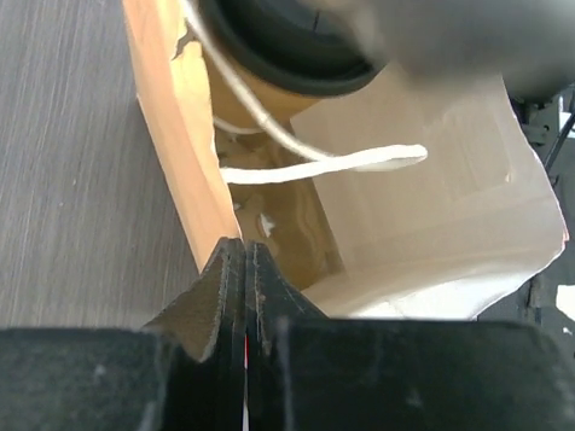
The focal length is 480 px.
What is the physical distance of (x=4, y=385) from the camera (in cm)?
3.1

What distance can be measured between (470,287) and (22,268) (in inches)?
13.39

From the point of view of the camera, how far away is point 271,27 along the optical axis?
176 mm

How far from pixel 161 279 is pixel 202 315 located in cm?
32.5

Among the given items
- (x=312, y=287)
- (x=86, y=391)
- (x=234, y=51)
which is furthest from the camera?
(x=312, y=287)

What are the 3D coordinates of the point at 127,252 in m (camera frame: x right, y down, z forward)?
(-0.136, 0.032, 0.394)

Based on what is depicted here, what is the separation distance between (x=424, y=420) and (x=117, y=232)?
394 millimetres

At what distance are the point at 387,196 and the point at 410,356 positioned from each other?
26.7 cm

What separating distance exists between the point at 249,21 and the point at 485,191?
12.9cm

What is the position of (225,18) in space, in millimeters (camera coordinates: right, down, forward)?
(-24, -77, 180)

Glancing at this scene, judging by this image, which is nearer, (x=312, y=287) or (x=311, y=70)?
(x=311, y=70)

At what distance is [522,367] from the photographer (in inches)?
1.36

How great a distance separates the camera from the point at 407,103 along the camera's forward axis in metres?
0.252

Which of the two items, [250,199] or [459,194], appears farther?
[250,199]

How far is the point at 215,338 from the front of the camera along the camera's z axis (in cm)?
7.5

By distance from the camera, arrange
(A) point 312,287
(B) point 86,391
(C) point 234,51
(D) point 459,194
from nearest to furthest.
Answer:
(B) point 86,391
(C) point 234,51
(D) point 459,194
(A) point 312,287

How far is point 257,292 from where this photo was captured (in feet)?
0.331

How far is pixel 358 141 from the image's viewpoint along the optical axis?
30.6 centimetres

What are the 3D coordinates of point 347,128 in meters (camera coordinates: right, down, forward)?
(0.039, -0.057, 0.313)

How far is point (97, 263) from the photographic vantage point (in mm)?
388

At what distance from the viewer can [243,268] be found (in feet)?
0.393

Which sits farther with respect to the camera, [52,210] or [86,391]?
[52,210]

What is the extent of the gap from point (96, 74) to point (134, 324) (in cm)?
22.3
